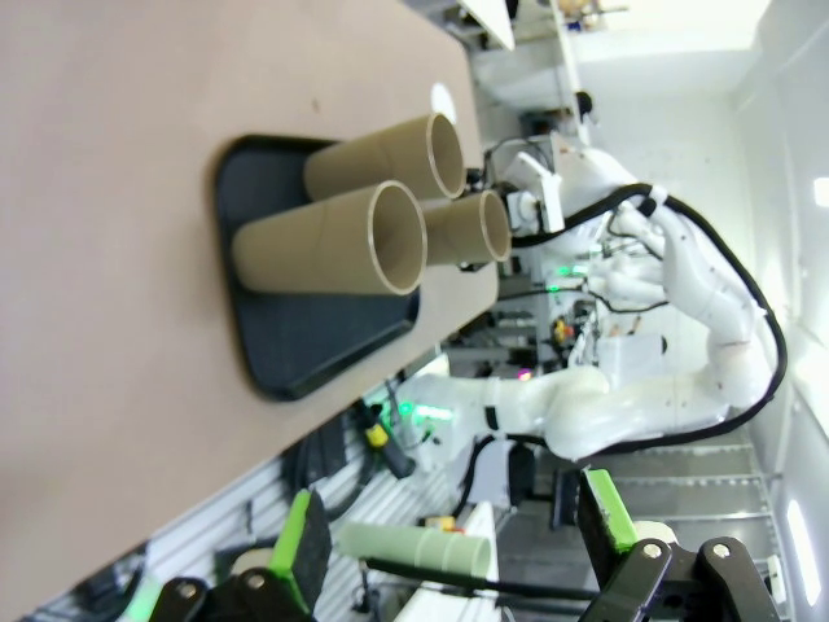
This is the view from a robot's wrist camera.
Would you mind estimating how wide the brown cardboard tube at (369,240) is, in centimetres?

around 7.2 centimeters

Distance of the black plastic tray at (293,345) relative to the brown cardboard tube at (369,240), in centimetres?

around 20.0 centimeters

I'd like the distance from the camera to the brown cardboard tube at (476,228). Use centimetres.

around 52.7 centimeters

